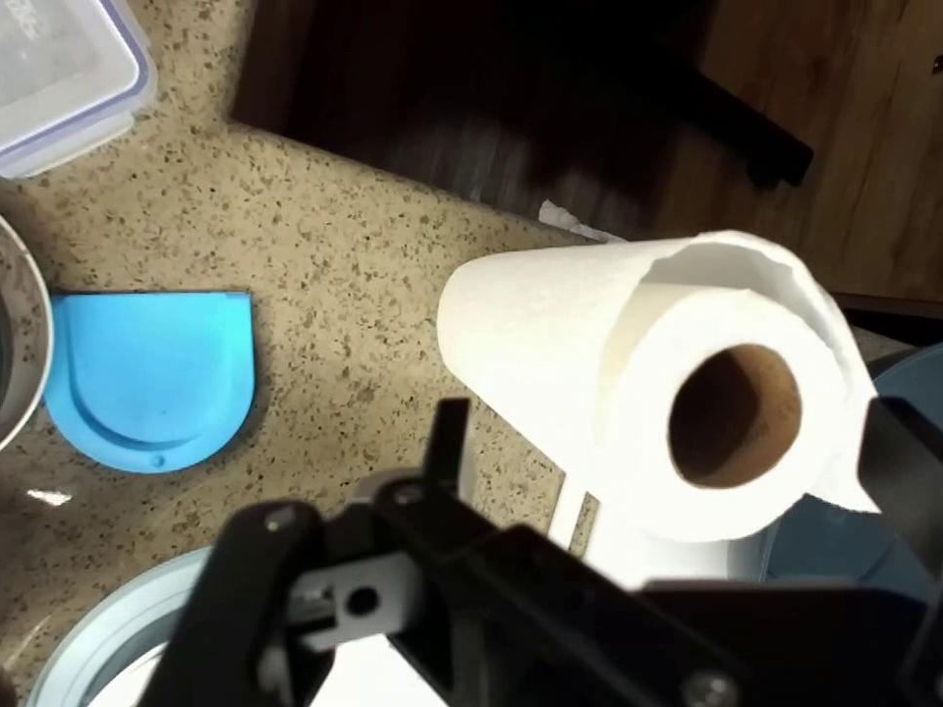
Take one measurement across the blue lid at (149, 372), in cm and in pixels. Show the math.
Real size ≈ 10.2 cm
Edges: (149, 294), (149, 472)
Size in pixels = 472 − 294 = 178 px
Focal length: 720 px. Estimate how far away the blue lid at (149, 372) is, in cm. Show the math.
Depth = focal length × real size / size in pixels = 720 × 10.2 / 178 = 41.3 cm
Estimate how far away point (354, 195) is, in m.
0.435
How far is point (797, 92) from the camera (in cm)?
146.4
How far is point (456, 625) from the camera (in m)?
0.097
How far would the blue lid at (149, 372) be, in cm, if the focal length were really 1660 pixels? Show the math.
Depth = focal length × real size / size in pixels = 1660 × 10.2 / 178 = 95.1 cm
